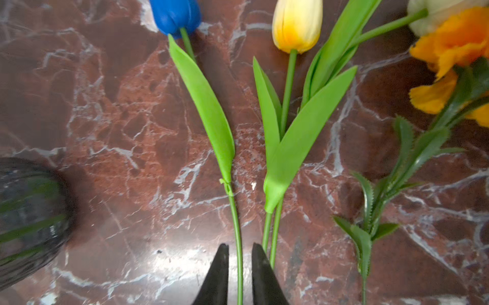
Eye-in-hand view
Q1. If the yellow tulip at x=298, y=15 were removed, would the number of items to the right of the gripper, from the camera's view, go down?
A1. yes

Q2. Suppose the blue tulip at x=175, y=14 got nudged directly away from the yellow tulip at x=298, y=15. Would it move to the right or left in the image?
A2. left

